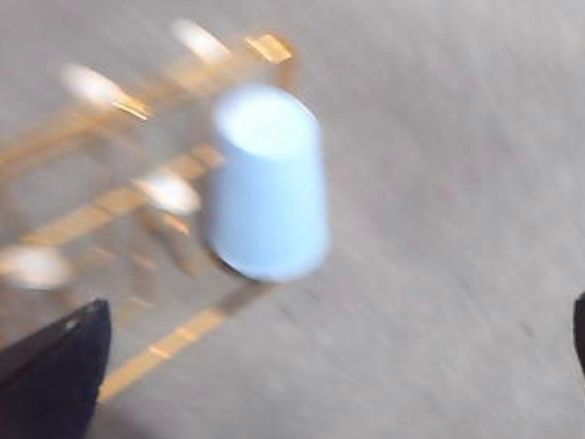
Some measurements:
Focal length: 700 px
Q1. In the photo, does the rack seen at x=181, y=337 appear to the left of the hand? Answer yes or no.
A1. yes

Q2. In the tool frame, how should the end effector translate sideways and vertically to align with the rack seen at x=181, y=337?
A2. 114 millimetres left / 205 millimetres down

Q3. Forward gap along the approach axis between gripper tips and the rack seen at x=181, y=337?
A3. 307 millimetres

